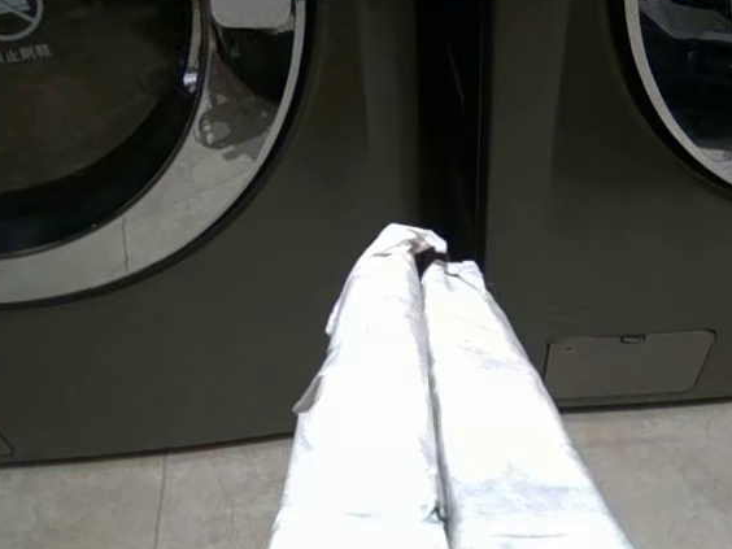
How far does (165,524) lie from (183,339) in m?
0.236

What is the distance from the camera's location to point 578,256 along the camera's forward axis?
75.5 centimetres

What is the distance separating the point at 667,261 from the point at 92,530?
64.4 centimetres

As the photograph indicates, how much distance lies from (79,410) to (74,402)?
0.013m

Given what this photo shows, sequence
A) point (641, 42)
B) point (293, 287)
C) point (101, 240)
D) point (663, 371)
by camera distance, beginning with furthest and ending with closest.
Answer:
point (663, 371) → point (293, 287) → point (101, 240) → point (641, 42)

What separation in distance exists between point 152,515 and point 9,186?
0.418 m

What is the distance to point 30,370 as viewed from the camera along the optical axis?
31.66 inches

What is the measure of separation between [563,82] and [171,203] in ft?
0.987

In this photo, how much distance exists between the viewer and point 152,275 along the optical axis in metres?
0.722

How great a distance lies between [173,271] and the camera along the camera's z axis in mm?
727

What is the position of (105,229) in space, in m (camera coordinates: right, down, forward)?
(-0.204, -0.035, 0.666)

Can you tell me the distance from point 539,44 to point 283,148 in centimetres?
19.6

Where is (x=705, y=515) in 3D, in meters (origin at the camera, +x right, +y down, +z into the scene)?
(0.342, 0.245, 0.866)

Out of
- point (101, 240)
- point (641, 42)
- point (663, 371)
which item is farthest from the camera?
point (663, 371)

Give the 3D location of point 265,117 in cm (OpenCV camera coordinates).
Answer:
(-7.3, -11.1, 61.5)

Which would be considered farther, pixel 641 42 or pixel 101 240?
pixel 101 240

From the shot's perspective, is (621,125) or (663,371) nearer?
(621,125)

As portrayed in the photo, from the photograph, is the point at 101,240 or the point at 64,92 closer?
the point at 64,92

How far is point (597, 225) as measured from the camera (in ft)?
2.381

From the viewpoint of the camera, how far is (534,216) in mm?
722

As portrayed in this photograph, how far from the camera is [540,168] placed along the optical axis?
683 millimetres

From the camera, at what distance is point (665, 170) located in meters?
0.677

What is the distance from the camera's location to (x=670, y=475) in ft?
2.943
